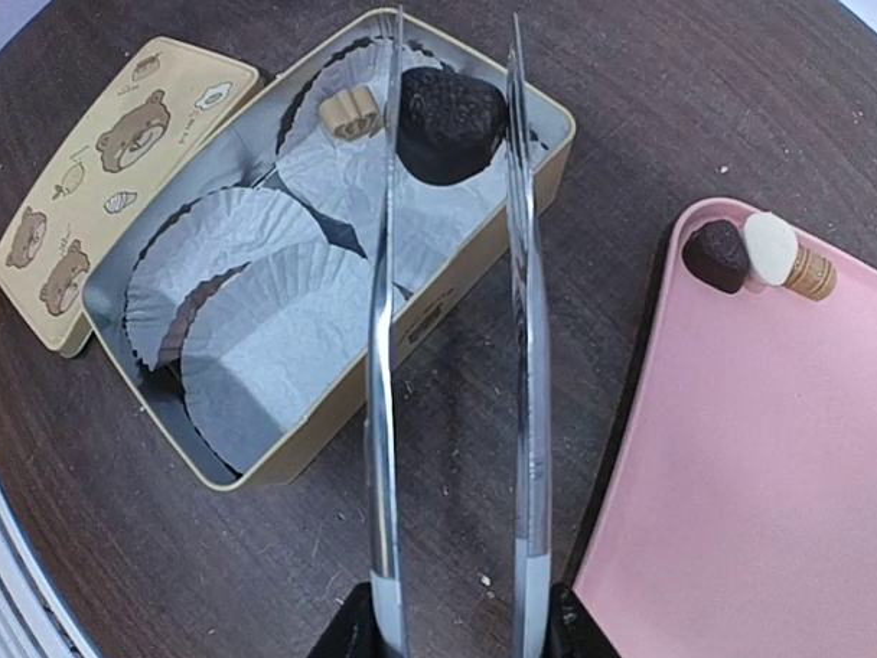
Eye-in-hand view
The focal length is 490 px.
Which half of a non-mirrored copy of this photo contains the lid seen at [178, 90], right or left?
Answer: Left.
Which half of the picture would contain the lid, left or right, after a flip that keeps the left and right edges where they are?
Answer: Left.
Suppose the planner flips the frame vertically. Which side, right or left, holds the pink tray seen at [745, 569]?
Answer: Right.
